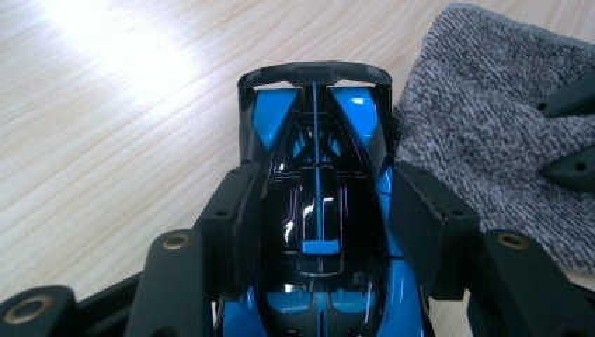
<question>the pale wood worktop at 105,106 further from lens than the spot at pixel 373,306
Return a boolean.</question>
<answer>true</answer>
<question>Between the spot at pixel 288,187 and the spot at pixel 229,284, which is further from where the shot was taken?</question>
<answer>spot at pixel 288,187</answer>
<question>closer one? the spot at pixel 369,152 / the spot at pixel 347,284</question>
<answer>spot at pixel 347,284</answer>
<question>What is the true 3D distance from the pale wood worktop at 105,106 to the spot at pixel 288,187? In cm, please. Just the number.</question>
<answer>14.5</answer>
